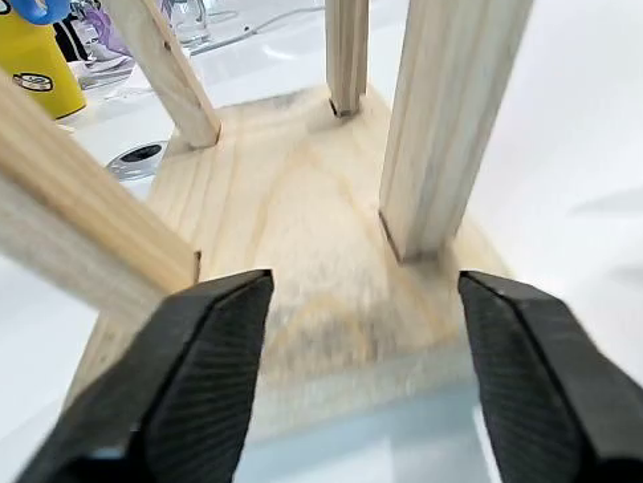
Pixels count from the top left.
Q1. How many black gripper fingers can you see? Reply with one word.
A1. Two

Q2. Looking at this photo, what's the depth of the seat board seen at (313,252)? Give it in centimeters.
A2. 14.1 cm

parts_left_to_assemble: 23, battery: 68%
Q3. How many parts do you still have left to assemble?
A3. 23 parts

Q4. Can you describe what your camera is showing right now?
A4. Two black gripper fingers reach toward a flat wooden board with wooden posts standing on it, on a white surface with a yellow object and some clutter in the far left corner.

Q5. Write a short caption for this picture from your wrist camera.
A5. A robot gripper faces a wooden board with upright posts on a white surface.

